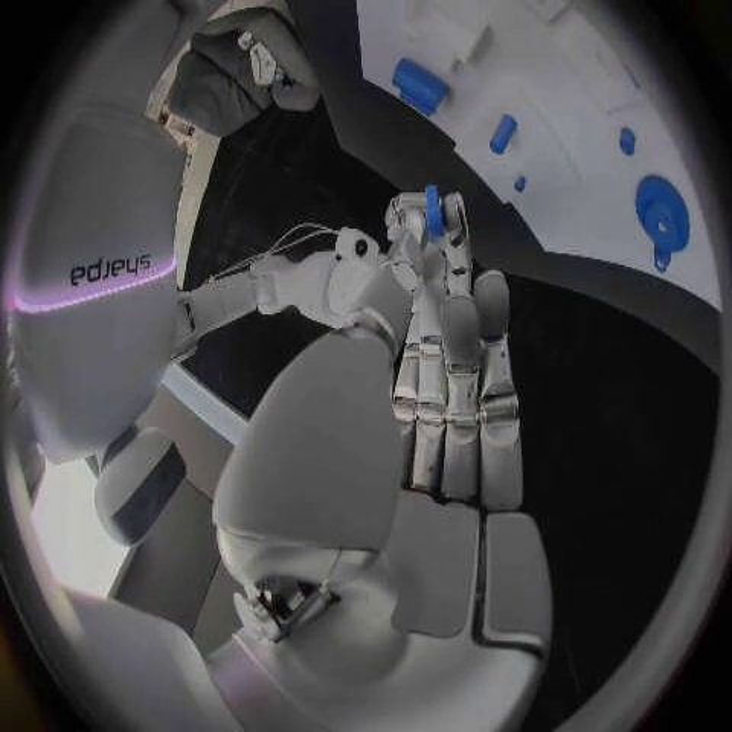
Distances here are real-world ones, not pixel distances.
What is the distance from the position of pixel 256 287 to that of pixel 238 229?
1.295 m

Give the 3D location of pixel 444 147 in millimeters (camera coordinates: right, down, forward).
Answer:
(129, -309, 267)

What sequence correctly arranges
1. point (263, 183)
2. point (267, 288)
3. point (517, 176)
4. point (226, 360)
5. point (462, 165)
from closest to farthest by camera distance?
point (517, 176), point (462, 165), point (267, 288), point (263, 183), point (226, 360)

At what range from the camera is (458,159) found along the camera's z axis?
27.3 centimetres

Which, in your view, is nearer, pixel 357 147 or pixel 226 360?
pixel 357 147

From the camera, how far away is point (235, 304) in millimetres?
403

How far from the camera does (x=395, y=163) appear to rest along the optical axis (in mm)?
444

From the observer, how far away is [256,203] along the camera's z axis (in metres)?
1.189

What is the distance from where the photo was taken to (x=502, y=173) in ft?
0.652

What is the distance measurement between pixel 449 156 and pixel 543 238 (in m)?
0.206

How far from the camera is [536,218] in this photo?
230 millimetres

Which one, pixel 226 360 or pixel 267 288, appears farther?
pixel 226 360

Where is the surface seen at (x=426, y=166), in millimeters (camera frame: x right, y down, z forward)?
(125, -362, 370)

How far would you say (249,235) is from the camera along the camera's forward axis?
4.074 ft

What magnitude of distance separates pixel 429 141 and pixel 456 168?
0.067m

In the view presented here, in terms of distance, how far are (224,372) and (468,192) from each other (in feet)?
6.131

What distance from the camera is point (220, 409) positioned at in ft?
4.978
